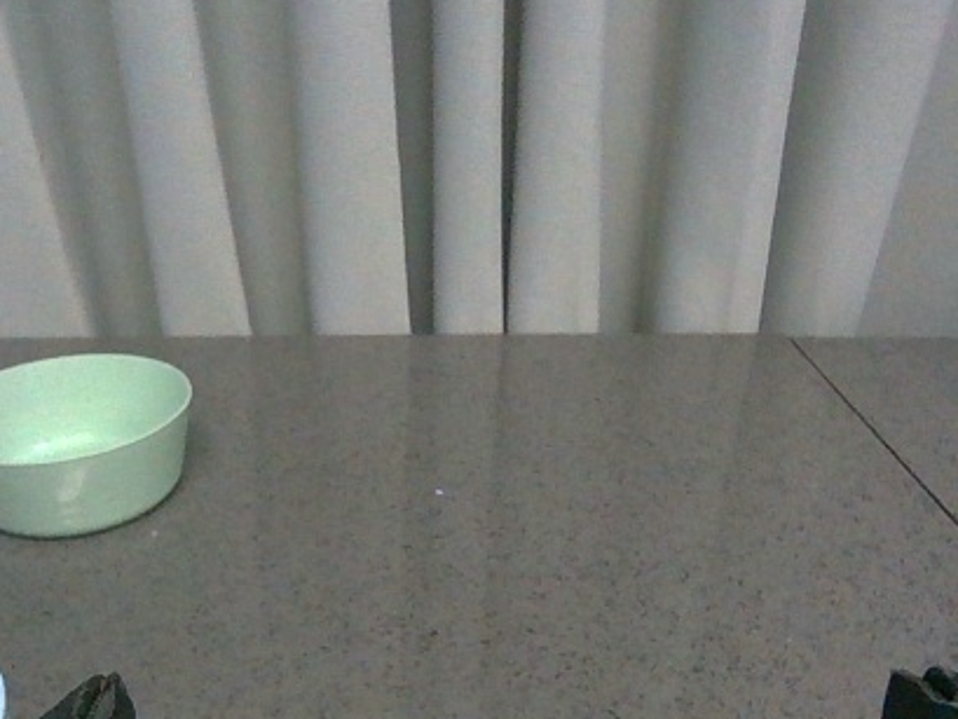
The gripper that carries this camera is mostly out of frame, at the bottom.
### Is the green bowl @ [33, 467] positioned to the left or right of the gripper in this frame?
left

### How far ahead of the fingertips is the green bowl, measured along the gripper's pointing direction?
25.3 cm

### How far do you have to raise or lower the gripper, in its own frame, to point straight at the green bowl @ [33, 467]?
11.3 cm down

